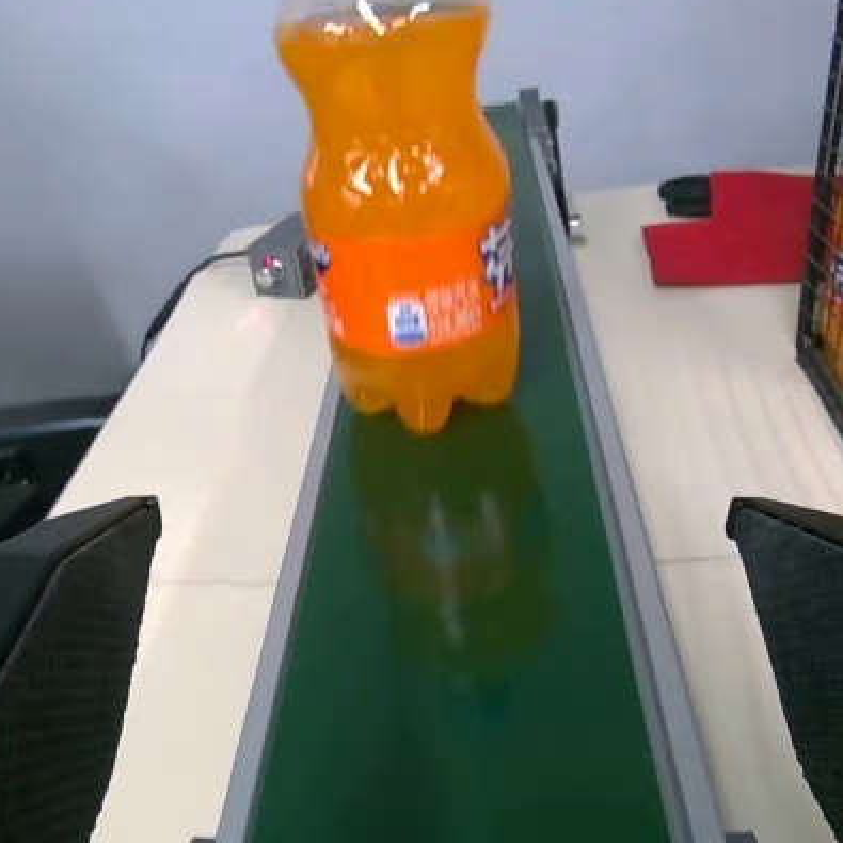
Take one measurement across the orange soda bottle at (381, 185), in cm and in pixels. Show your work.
Actual size ≈ 6.4 cm
Edges: (302, 196), (509, 169)
Apparent size = √((509 - 302)² + (196 - 169)²) = 209 px
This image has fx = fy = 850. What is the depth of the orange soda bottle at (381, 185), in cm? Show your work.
Distance from the camera = focal length × actual size / apparent size = 850 × 6.4 / 209 = 26.0 cm
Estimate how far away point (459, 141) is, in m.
0.246
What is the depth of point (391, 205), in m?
0.246
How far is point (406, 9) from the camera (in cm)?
22.8
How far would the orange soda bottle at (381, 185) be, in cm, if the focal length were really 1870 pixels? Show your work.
Distance from the camera = focal length × actual size / apparent size = 1870 × 6.4 / 209 = 57.3 cm
